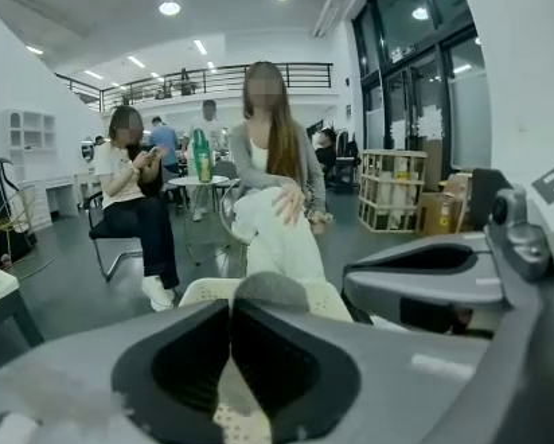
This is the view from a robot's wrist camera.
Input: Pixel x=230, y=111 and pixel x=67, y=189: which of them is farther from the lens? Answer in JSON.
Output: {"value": "pixel x=230, y=111"}
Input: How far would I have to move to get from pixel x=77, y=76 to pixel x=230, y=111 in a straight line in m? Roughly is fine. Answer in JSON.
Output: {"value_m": 6.2}
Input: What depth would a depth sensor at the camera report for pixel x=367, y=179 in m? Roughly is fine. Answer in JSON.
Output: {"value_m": 2.4}
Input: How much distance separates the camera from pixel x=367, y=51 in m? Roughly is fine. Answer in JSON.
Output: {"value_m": 3.8}
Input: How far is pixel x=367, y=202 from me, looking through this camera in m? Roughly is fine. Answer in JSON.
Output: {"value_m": 2.4}
